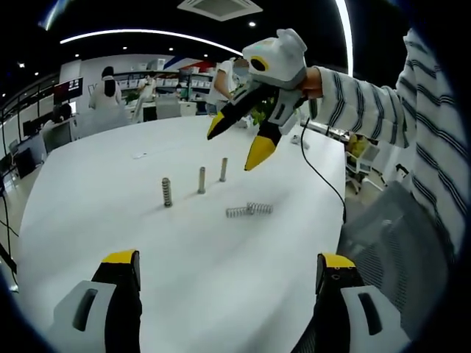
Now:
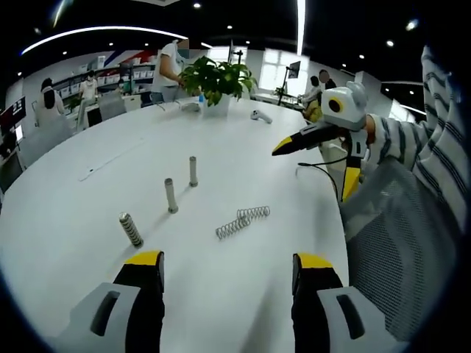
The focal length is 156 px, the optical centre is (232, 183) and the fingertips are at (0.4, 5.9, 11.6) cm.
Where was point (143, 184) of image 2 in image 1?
[184, 171]
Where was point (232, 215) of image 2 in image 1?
[243, 205]
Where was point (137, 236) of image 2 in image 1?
[170, 199]
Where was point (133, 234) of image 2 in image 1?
[167, 196]
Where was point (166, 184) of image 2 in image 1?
[200, 170]
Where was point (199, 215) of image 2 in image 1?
[218, 200]
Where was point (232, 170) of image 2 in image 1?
[256, 177]
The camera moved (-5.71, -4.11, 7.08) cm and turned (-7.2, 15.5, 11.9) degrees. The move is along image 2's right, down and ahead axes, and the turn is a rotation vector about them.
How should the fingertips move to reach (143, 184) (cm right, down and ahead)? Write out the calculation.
In image 1: (184, 171)
Lens distortion: significant, but it mostly cancels in the depth
Corrected for the turn = (184, 171) rotated by (7.2, -15.5, -11.9) degrees = (127, 165)
Disparity in y = 165 - 184 = -19 px
Pixels from centre = 165 - 183 = -18 px
Depth = (focal length · move down - pixels from centre · move ahead) / disparity = (156 · (-4.11) - (-18) · 7.08) / (-19) = (-641.16 - (-127.44)) / (-19) = -513.72 / (-19) = 27.0 cm
Right of the camera ≈ -17.2 cm
Down from the camera ≈ 0.4 cm
Offset = (right, down, depth) - fingertips = (-17.2, 0.4, 27.0) - (0.4, 5.9, 11.6) = (-17.6, -5.5, 15.4) cm
Would the fingertips close on that exact spot? no
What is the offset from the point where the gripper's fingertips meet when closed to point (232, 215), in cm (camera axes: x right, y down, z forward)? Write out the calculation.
In image 1: (243, 205)
Lens distortion: small
Corrected for the turn = (243, 205) rotated by (7.2, -15.5, -11.9) degrees = (203, 187)
Disparity in x = 203 - 232 = -29 px
Pixels from centre = 203 - 232 = -29 px
Depth = (focal length · move right - pixels from centre · move ahead) / disparity = (156 · (-5.71) - (-29) · 7.08) / (-29) = (-890.76 - (-205.32)) / (-29) = -685.44 / (-29) = 23.6 cm
Right of the camera ≈ 0.1 cm
Down from the camera ≈ 5.1 cm
Offset = (right, down, depth) - fingertips = (0.1, 5.1, 23.6) - (0.4, 5.9, 11.6) = (-0.3, -0.8, 12.0) cm
Would the fingertips close on that exact spot? no
